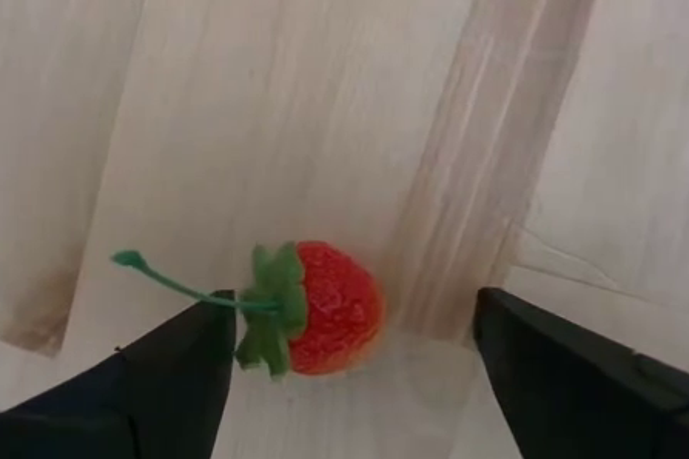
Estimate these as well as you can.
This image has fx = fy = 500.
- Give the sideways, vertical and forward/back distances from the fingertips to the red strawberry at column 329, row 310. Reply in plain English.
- Roughly 0.3 in to the left, 0.3 in up and 0.5 in back.
